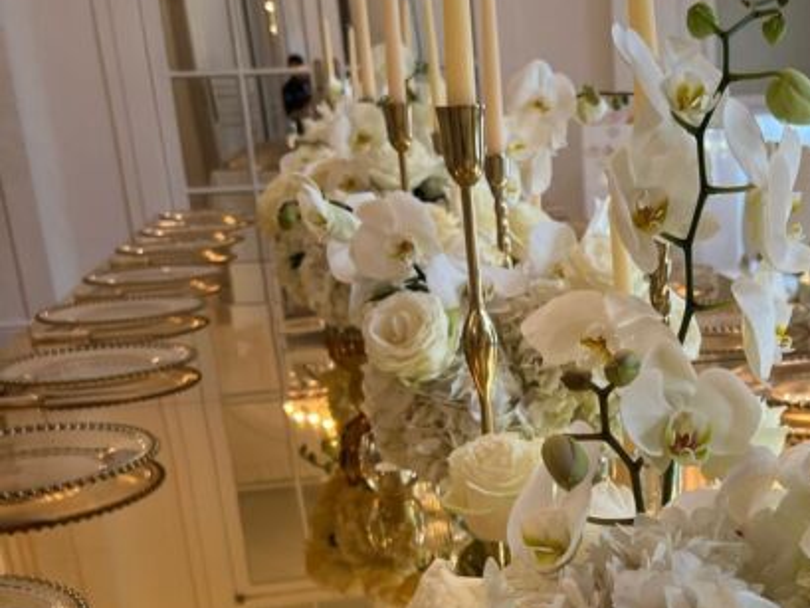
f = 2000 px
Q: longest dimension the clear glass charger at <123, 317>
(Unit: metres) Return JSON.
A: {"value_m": 0.32}
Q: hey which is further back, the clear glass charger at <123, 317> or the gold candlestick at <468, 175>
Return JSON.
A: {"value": "clear glass charger"}
